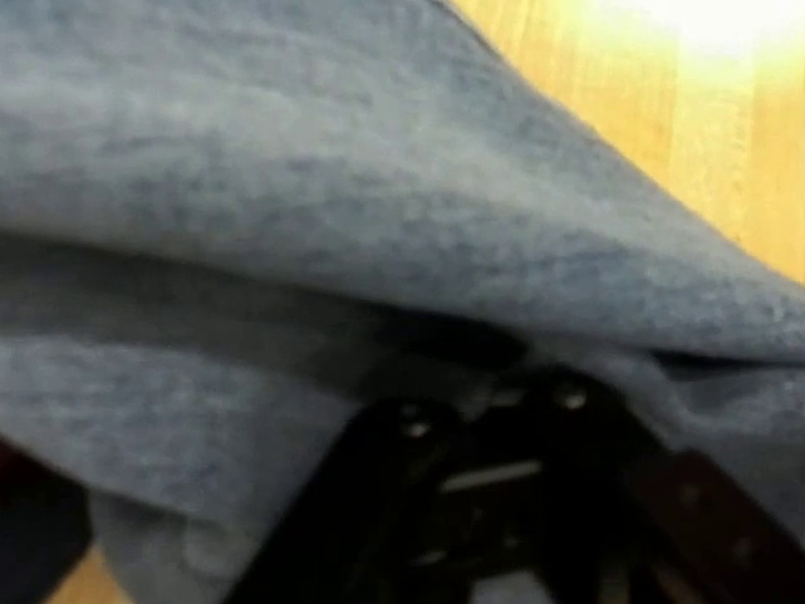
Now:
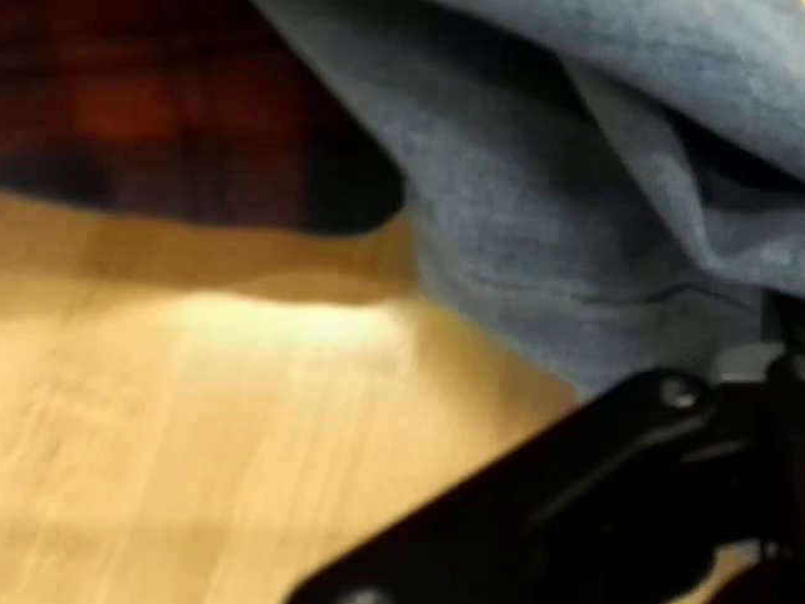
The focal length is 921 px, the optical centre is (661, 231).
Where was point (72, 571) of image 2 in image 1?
out of view
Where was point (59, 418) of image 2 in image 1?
out of view
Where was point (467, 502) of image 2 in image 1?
on the gripper
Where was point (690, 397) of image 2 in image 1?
on the gripper
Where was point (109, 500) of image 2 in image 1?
out of view
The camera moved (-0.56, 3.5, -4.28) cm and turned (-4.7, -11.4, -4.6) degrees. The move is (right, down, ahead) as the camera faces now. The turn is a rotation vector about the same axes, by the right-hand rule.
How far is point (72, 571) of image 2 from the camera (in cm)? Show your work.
Same point in image 1: out of view, so can't triangulate
Depth ≈ 21.3 cm
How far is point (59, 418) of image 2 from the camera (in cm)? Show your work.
Same point in image 1: out of view, so can't triangulate
Depth ≈ 21.9 cm
